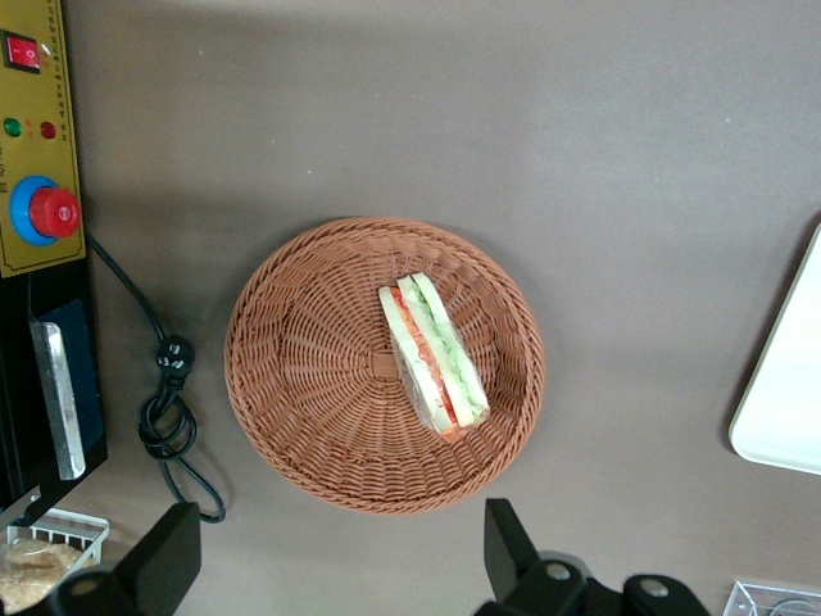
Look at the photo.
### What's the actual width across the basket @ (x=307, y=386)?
11.5 inches

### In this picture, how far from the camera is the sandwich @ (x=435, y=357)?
16.0 inches

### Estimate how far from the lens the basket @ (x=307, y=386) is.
20.1 inches

